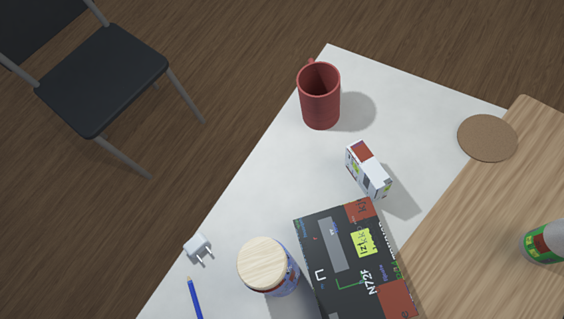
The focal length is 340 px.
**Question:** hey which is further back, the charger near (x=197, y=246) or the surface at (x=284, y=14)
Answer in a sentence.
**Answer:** Looking at the charger near (x=197, y=246) and the surface at (x=284, y=14), the one further back is the surface at (x=284, y=14).

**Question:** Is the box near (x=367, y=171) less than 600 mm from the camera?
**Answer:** Yes.

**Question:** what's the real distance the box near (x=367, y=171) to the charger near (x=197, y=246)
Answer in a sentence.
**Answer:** The Euclidean distance from the box near (x=367, y=171) to the charger near (x=197, y=246) measures 287 mm.

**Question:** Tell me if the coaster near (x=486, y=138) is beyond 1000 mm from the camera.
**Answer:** No.

